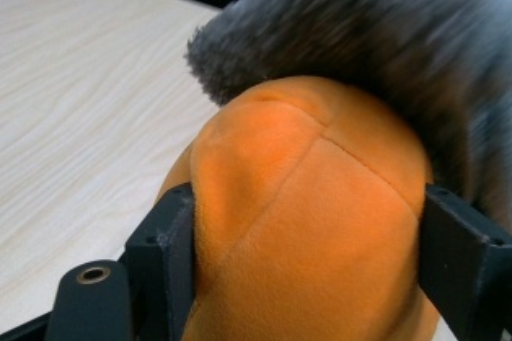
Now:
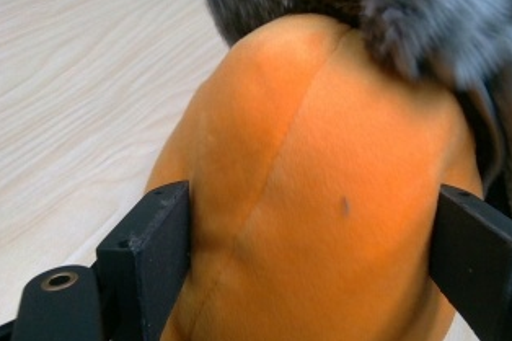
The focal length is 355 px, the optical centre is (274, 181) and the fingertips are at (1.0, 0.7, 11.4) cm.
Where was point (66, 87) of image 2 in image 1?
[76, 126]
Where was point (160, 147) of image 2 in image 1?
[163, 179]
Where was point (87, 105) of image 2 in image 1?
[96, 142]
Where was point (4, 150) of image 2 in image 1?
[26, 189]
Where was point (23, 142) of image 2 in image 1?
[42, 180]
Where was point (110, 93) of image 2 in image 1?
[115, 130]
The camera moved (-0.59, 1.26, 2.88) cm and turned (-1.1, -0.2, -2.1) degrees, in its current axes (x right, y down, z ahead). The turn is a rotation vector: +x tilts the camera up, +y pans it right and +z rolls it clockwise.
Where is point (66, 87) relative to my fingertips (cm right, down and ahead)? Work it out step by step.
In image 1: (76, 126)
Lens distortion: small
Corrected for the turn = (76, 126) rotated by (1.1, 0.2, 2.1) degrees = (79, 112)
Shift in y = 112 - 87 = 25 px
Pixels from centre = 112 - 181 = -69 px
Depth = (focal length * move down - pixels from centre * move ahead) / shift = (355 * 1.26 - (-69) * 2.88) / 25 = (447.3 - (-198.72)) / 25 = 646.02 / 25 = 25.8 cm
Right of the camera: about -15.3 cm
Down from the camera: about -6.9 cm
From the fingertips = (right, down, depth) - fingertips = (-15.3, -6.9, 25.8) - (1.0, 0.7, 11.4) = (-16.3, -7.6, 14.4) cm
Between the fingers? no
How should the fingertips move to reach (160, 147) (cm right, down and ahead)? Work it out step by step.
In image 1: (163, 179)
Lens distortion: small
Corrected for the turn = (163, 179) rotated by (1.1, 0.2, 2.1) degrees = (165, 168)
Shift in y = 168 - 147 = 21 px
Pixels from centre = 168 - 181 = -13 px
Depth = (focal length * move down - pixels from centre * move ahead) / shift = (355 * 1.26 - (-13) * 2.88) / 21 = (447.3 - (-37.44)) / 21 = 484.74 / 21 = 23.1 cm
Right of the camera = (x - centre x) * depth / focal length = (160 - 274) * 23.1 / 355 = -7.4 cm
Down from the camera = (y - centre y) * depth / focal length = (147 - 181) * 23.1 / 355 = -2.2 cm
From the fingertips = (right, down, depth) - fingertips = (-7.4, -2.2, 23.1) - (1.0, 0.7, 11.4) = (-8.4, -2.9, 11.7) cm
Between the fingers? no
